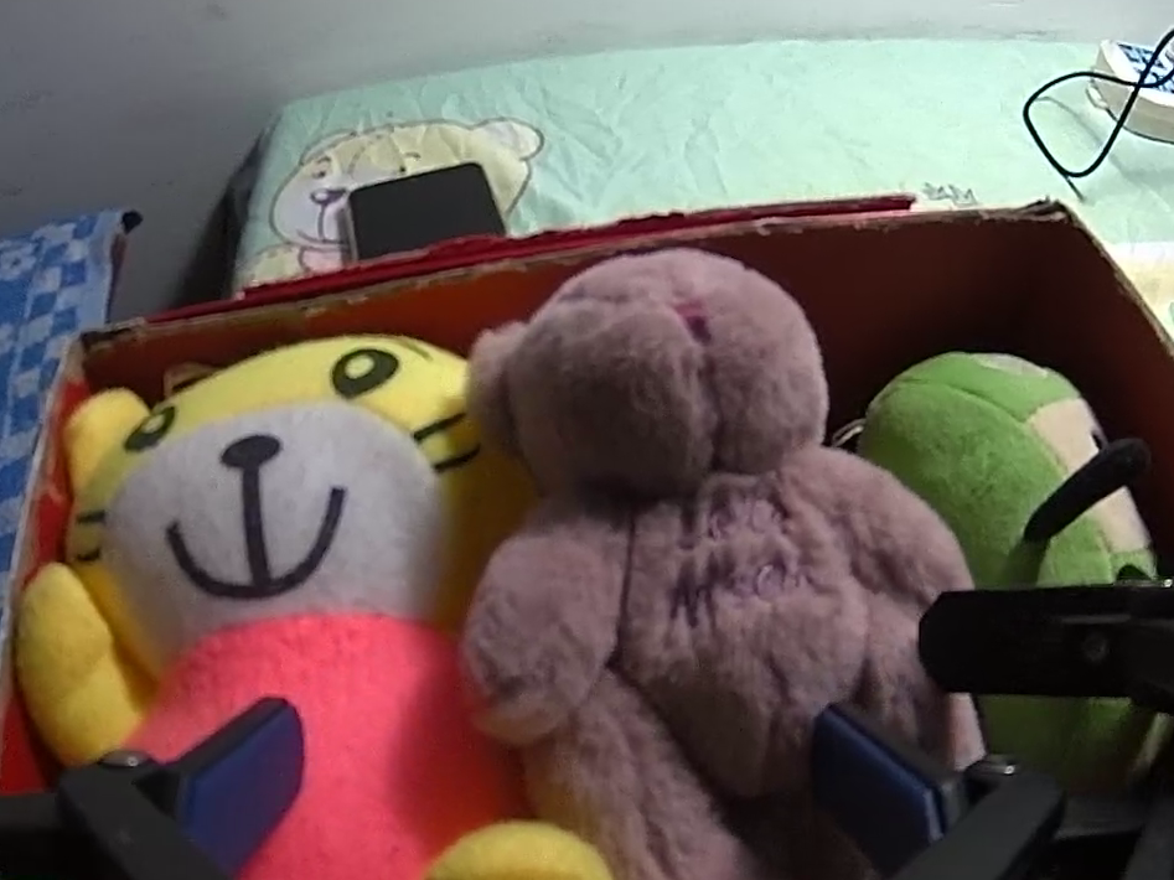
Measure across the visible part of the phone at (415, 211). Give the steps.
Actual span ~ 8.0 cm
Endpoints: (339, 226), (495, 196)
Span in pixels = sqrt((495 - 339)**2 + (226 - 196)**2) = 159 px
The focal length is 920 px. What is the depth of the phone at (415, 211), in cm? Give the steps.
Distance = focal length * actual span / span in pixels = 920 * 8.0 / 159 = 46.3 cm
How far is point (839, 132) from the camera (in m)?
0.496
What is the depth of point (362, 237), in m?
0.434
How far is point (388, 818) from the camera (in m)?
0.150
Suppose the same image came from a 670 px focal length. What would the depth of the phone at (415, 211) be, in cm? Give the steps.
Distance = focal length * actual span / span in pixels = 670 * 8.0 / 159 = 33.7 cm
